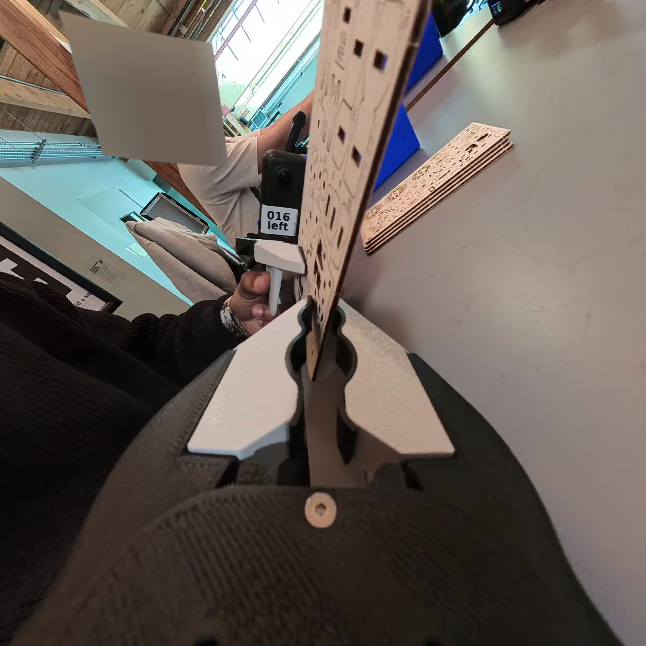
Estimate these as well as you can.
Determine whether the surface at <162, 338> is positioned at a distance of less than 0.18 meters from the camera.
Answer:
No
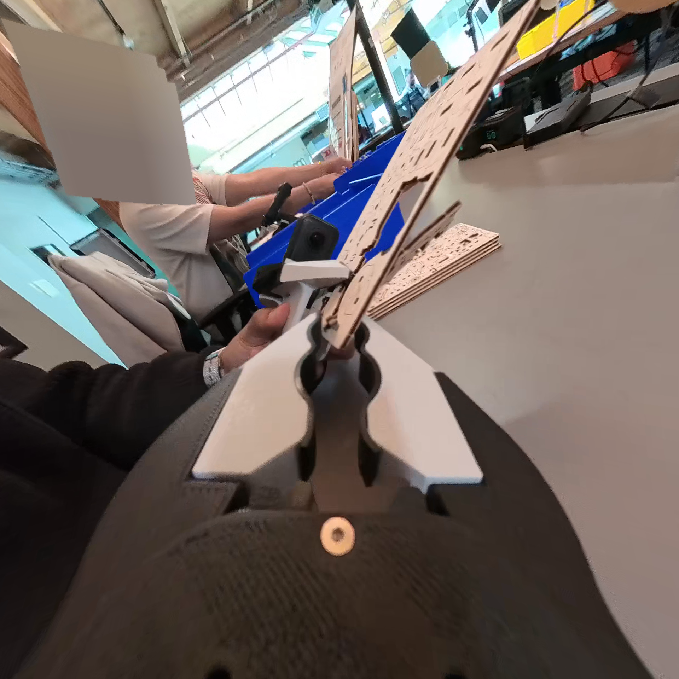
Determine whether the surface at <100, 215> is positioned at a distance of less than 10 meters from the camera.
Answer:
Yes
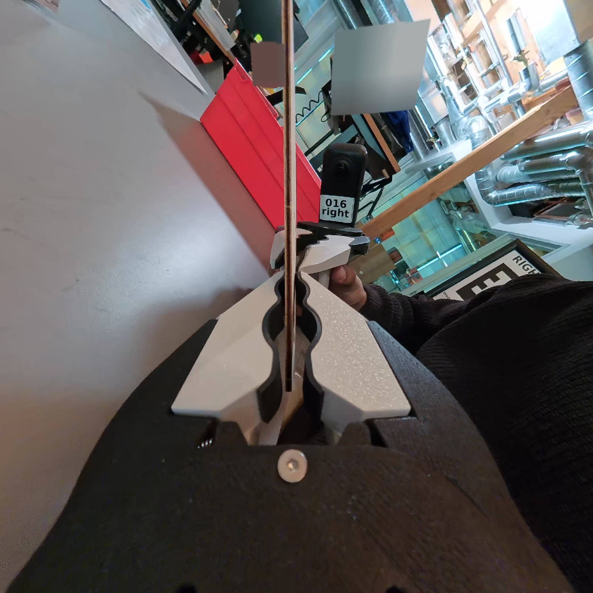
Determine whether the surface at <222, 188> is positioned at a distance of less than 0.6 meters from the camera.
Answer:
Yes
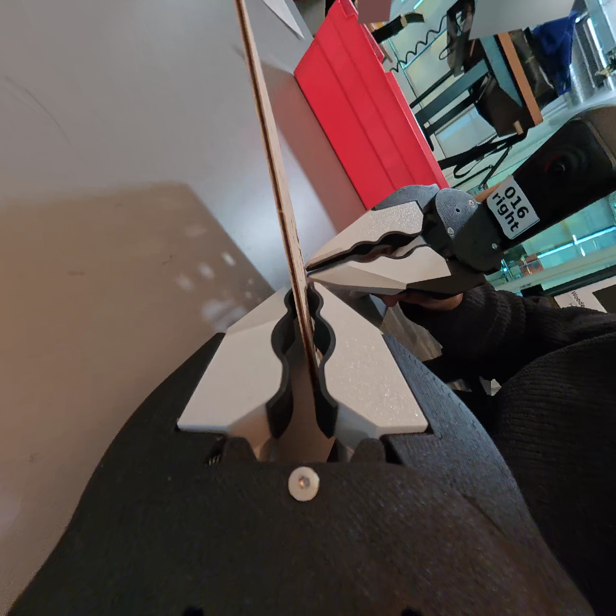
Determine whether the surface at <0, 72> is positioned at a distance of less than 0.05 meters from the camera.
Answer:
No
